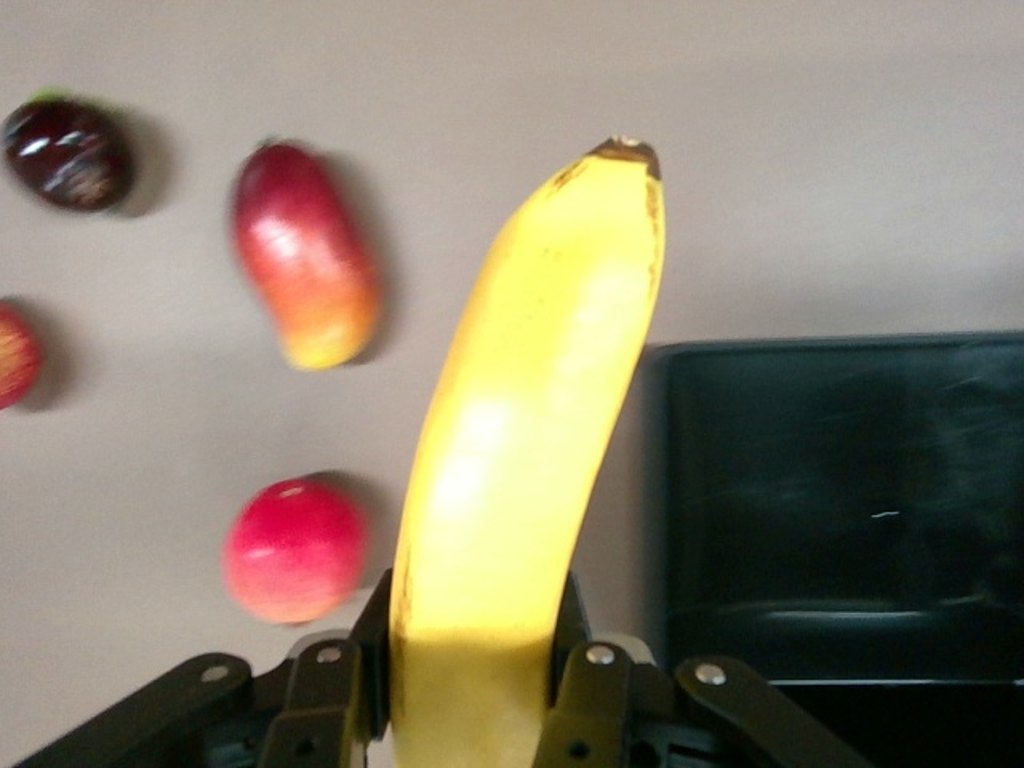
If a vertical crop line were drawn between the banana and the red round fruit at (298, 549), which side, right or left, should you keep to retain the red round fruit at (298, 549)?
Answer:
left
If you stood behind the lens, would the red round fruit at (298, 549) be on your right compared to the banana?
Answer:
no
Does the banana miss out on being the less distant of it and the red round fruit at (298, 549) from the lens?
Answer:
no
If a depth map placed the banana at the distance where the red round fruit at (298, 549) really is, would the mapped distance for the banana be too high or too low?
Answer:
too high
